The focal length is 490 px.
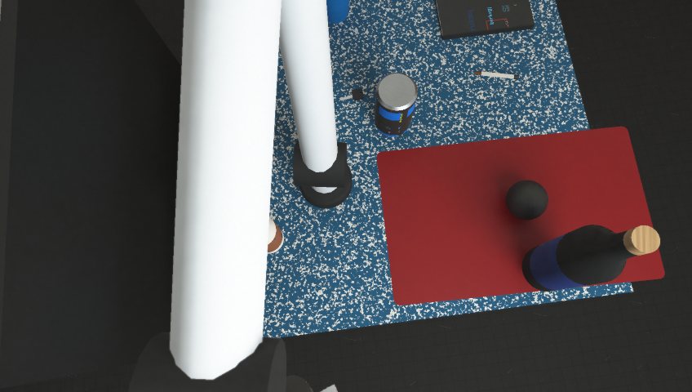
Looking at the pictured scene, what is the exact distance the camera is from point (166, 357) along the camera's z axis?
279mm

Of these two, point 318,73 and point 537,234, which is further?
point 537,234

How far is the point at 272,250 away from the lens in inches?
32.13

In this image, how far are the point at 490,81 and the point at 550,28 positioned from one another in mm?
161

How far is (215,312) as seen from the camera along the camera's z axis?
0.27 meters

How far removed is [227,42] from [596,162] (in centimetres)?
78.1

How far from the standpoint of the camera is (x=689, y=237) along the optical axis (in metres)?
1.73

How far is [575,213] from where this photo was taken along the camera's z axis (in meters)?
0.84

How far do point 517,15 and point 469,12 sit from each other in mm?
89

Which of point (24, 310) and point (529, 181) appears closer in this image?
point (24, 310)

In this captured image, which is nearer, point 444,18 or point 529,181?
point 529,181

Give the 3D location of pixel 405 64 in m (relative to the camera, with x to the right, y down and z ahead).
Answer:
(0.112, -0.245, 0.917)

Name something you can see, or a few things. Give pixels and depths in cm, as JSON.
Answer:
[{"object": "ball", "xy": [526, 199], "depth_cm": 77.9}, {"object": "bottle", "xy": [586, 256], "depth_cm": 60.8}, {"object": "can", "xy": [394, 104], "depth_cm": 76.6}, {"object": "pencil", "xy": [497, 74], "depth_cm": 89.6}]

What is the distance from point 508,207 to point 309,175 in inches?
13.19

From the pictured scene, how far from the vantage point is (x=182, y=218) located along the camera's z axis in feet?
0.89

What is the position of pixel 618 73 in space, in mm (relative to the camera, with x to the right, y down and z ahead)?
(1053, -472, 1893)

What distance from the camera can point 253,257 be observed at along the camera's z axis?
0.28m

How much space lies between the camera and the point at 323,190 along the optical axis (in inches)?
31.78
